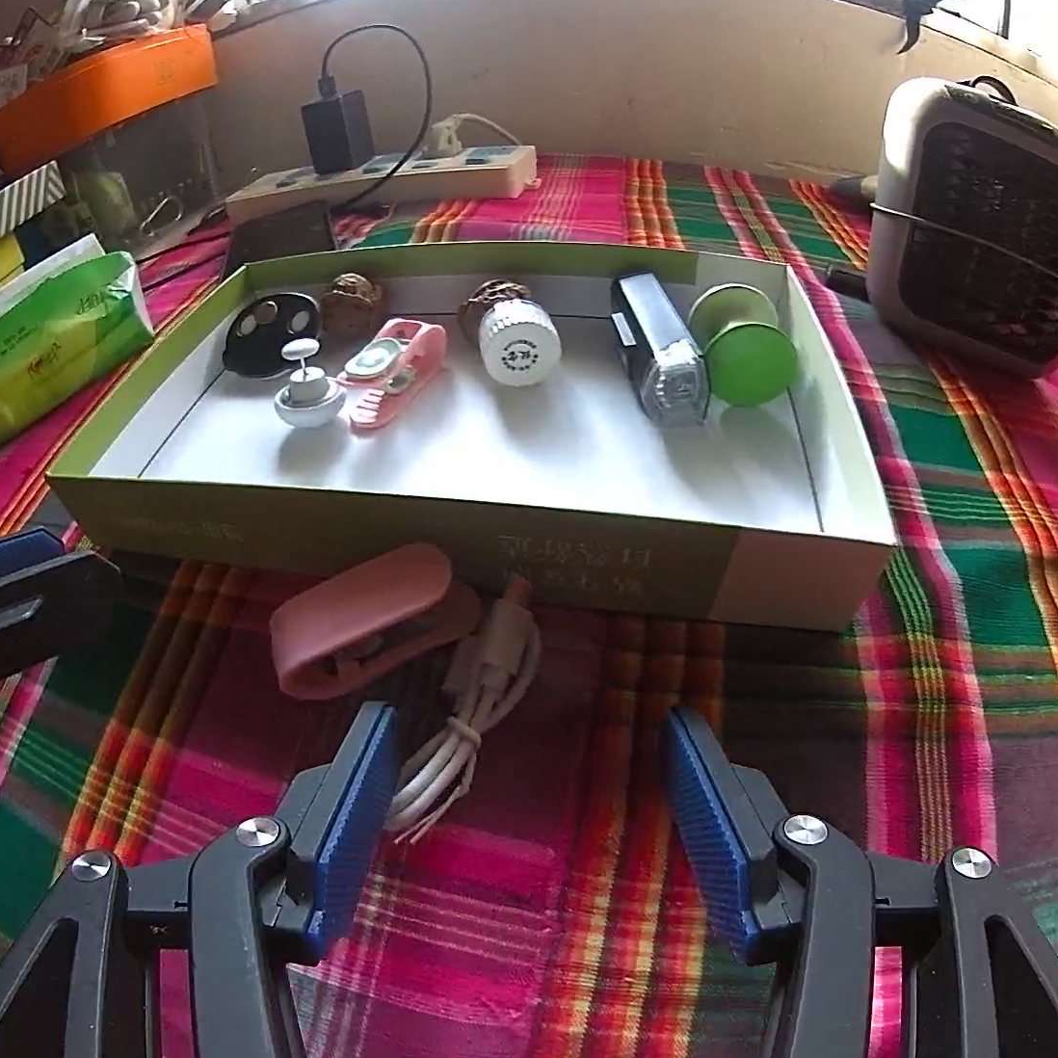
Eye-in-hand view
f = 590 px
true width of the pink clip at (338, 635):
1.0 inches
